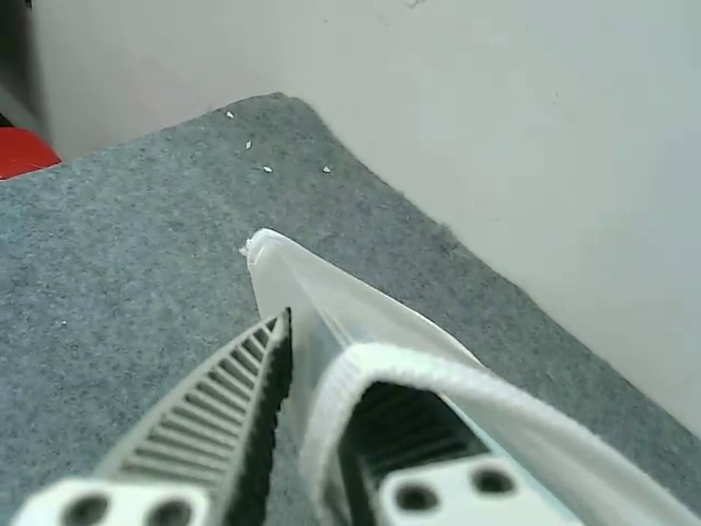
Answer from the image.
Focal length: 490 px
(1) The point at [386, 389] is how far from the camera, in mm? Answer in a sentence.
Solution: The estimated depth of the point at [386, 389] from the camera is 98 millimetres.
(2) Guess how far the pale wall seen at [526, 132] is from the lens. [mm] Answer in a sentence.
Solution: Looking through the camera, the pale wall seen at [526, 132] is about 527 millimetres away.
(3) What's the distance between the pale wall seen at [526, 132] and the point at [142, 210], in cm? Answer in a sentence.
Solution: The point at [142, 210] lies at a distance from the pale wall seen at [526, 132] of about 39.9 centimetres.
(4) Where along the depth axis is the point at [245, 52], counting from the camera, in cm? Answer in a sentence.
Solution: The estimated depth of the point at [245, 52] from the camera is 73.6 centimetres.
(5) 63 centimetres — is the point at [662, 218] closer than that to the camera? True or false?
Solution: True.
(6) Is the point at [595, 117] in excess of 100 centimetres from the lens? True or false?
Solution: False.
